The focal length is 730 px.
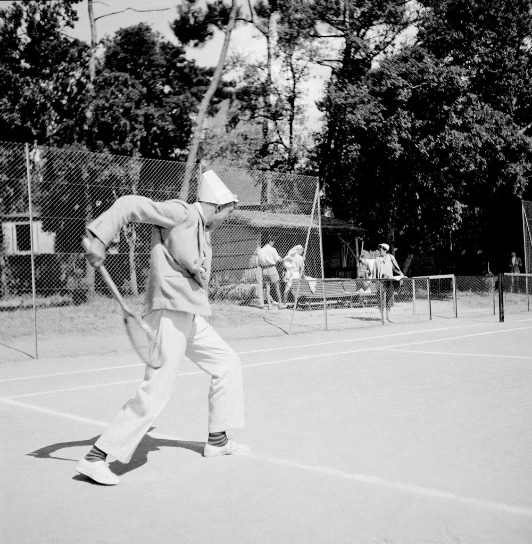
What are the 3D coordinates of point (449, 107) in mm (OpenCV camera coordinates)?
(6113, -5492, 24266)

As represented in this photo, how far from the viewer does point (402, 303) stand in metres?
19.0

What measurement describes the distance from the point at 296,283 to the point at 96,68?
38.3ft

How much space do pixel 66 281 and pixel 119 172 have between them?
2.59m

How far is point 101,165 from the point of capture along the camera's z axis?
13.8 meters

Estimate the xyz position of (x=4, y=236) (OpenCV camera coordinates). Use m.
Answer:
(-6.86, -0.94, 19.09)

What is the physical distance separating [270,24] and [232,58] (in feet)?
7.20

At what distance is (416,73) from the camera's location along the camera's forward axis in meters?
24.2

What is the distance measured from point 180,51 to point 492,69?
1160 centimetres

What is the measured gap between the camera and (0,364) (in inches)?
446

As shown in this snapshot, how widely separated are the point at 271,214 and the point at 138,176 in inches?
201

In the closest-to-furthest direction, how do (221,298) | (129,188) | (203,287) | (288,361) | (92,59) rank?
(203,287) → (288,361) → (129,188) → (221,298) → (92,59)

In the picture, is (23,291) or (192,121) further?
(192,121)

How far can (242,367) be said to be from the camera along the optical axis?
10016 millimetres

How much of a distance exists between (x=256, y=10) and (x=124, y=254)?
58.1 ft

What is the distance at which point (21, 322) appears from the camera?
1562 centimetres

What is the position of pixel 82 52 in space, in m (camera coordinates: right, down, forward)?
(-6.24, -7.48, 24.78)

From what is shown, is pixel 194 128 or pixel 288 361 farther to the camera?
pixel 194 128

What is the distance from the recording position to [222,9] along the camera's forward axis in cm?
2850

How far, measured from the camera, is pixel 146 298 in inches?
184

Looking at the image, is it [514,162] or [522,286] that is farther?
[514,162]

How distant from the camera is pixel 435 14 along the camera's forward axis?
25.6 metres

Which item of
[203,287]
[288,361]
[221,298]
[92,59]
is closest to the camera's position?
[203,287]
